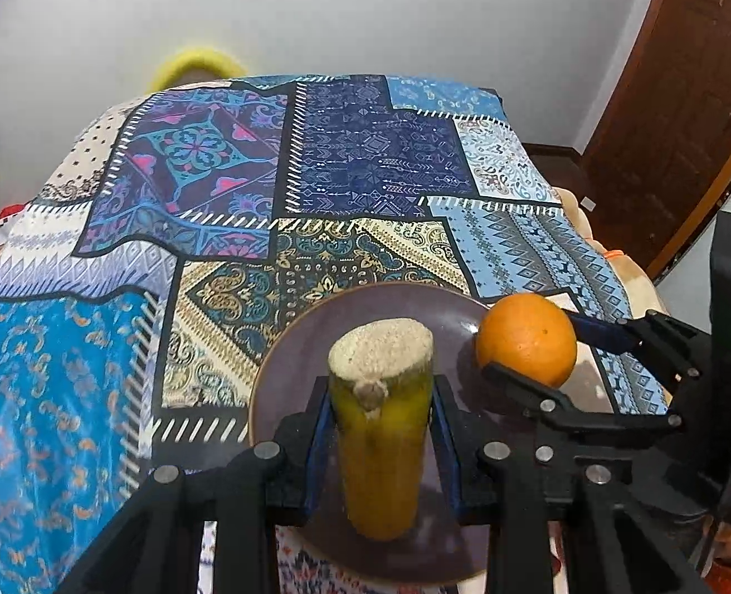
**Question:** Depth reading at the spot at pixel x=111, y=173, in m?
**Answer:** 0.256 m

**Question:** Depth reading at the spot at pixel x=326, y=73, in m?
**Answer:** 1.021 m

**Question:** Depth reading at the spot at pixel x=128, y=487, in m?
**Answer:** 0.139 m

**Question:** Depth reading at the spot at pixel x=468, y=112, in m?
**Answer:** 0.415 m

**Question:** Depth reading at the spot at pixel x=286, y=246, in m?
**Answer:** 0.279 m

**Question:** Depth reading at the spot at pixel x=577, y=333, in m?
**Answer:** 0.182 m

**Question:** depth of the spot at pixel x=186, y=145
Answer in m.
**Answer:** 0.298 m

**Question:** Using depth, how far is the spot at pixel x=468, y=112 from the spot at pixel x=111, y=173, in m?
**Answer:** 0.449 m

